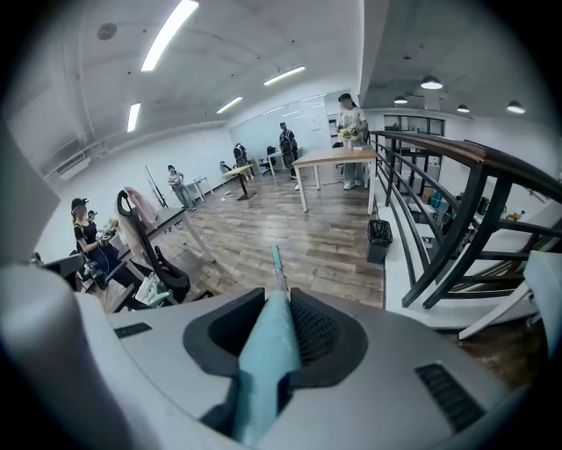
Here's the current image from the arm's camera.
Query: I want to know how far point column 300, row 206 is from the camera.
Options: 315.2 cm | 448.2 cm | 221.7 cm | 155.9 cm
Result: 221.7 cm
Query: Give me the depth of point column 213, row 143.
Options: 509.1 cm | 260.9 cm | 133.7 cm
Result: 509.1 cm
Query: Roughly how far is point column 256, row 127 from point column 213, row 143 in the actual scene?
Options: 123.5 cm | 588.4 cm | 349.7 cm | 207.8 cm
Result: 207.8 cm
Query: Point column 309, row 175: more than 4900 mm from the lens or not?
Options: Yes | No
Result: No
